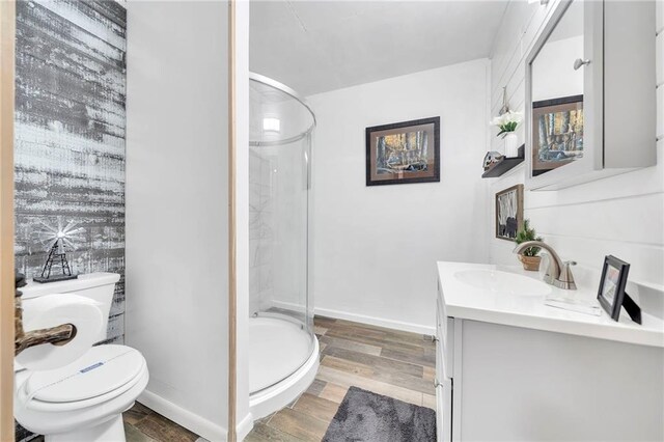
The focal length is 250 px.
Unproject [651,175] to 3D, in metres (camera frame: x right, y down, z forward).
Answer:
(0.88, -0.12, 0.70)

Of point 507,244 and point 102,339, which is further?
point 507,244

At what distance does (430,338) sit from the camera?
2.26 meters

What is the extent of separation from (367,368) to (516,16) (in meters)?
2.51

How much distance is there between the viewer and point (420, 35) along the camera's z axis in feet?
6.34

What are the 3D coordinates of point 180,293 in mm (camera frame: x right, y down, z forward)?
(-792, 376, 1320)

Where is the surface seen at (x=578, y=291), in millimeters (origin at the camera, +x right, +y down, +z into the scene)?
(917, 261, 942)

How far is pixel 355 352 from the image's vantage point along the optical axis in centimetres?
205

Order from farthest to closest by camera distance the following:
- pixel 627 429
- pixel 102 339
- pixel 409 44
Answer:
pixel 409 44 > pixel 102 339 > pixel 627 429

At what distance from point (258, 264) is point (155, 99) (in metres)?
1.49

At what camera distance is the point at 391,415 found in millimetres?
1389

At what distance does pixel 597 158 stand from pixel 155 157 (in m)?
1.90

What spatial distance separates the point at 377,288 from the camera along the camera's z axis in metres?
2.54

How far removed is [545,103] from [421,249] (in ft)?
4.80

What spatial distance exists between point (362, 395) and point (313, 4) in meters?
2.50

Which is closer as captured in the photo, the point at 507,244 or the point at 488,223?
the point at 507,244

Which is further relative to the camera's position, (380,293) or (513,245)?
(380,293)

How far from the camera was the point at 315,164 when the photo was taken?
9.18 feet

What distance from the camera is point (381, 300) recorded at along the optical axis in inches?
99.0

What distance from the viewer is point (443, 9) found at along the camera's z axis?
1.71 metres

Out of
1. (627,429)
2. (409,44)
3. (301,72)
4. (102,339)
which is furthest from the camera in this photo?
(301,72)

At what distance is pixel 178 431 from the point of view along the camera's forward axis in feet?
4.21

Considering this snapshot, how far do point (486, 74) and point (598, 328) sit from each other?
2.25 metres
